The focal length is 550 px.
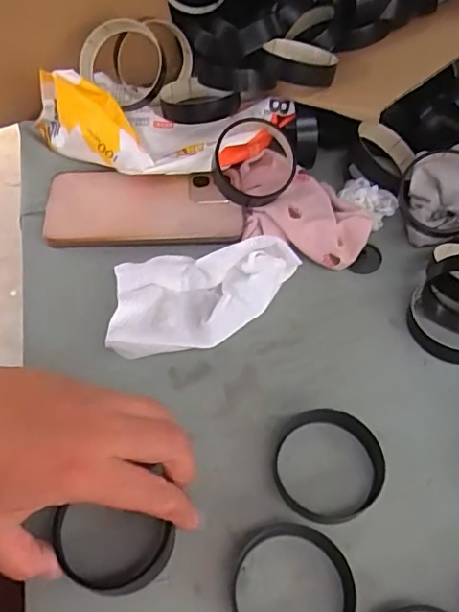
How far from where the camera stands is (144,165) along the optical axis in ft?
1.455

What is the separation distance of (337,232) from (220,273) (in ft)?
0.330

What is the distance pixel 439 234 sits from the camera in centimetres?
44.8

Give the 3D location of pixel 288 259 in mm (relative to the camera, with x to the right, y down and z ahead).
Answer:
(45, -35, 410)

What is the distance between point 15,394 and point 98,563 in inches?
4.66

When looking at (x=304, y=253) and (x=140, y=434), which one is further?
(x=304, y=253)

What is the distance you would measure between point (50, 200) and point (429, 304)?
0.328 metres

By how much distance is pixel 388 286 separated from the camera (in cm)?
43.6

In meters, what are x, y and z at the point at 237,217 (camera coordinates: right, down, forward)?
(0.006, -0.074, 0.453)

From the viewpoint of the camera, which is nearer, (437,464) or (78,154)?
(437,464)

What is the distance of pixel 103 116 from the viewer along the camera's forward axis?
17.26 inches

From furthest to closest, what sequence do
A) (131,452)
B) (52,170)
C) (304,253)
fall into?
(52,170)
(304,253)
(131,452)

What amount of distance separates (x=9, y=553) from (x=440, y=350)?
31.3 centimetres

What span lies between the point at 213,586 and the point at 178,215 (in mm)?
281

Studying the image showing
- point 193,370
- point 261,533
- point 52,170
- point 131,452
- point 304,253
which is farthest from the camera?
point 52,170

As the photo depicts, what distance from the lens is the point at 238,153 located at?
472 mm

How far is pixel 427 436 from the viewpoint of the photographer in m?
0.374

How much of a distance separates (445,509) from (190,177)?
32.2cm

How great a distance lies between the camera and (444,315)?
41.4cm

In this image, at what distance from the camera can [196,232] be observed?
0.456 metres

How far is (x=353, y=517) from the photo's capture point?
342 mm

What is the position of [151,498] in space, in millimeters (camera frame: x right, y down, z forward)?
(-42, 104, 298)
